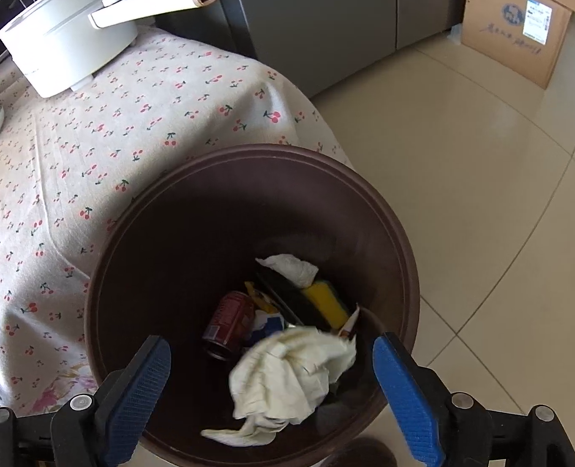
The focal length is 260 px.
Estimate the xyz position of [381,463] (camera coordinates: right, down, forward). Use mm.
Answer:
(133, 306, 306)

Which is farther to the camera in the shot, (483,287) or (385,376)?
(483,287)

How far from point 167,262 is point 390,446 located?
0.388 metres

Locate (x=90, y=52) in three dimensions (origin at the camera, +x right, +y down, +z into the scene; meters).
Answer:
(-0.300, -0.289, 0.336)

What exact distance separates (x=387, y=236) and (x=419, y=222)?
310mm

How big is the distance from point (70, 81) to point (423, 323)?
67.3 cm

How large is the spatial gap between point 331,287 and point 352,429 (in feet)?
0.820

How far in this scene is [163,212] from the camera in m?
0.266

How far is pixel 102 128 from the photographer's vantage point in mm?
277

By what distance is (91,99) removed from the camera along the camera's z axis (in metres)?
0.328

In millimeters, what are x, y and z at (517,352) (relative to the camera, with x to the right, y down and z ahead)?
(375, 183, 354)

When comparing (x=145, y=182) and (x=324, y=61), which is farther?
(x=324, y=61)

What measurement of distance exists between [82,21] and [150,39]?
0.134 metres

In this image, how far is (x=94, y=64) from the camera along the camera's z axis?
0.353m

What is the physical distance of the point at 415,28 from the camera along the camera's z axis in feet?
2.162

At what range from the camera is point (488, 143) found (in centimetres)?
54.1

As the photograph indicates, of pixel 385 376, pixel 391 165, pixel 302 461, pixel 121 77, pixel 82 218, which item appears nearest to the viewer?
pixel 385 376

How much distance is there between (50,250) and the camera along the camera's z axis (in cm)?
20.3

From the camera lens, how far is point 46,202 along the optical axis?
233 millimetres

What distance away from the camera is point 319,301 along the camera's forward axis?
1.291ft

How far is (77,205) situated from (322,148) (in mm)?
281

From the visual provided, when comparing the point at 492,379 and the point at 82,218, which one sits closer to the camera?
the point at 82,218

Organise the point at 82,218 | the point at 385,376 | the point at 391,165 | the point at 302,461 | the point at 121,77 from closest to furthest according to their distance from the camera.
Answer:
the point at 385,376
the point at 302,461
the point at 82,218
the point at 121,77
the point at 391,165
